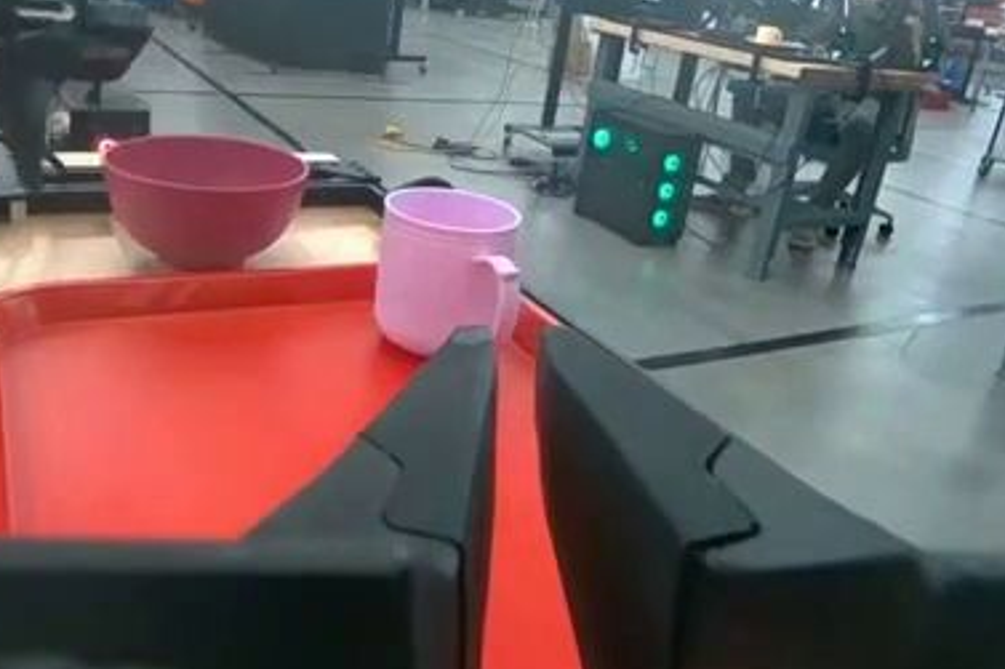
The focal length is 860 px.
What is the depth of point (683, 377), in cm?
261.7
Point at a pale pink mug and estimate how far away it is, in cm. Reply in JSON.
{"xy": [433, 225], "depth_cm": 52.7}
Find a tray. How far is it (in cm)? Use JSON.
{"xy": [123, 433], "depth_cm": 42.7}
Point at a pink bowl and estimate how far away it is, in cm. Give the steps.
Position in the image: (171, 201)
Opposite edges: (110, 202), (299, 202)
Span in the image = 299 - 110 = 189 px
True span ~ 13.6 cm
Depth = focal length * true span / span in the image = 860 * 13.6 / 189 = 61.9 cm
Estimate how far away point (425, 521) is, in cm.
6.1
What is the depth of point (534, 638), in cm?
33.0
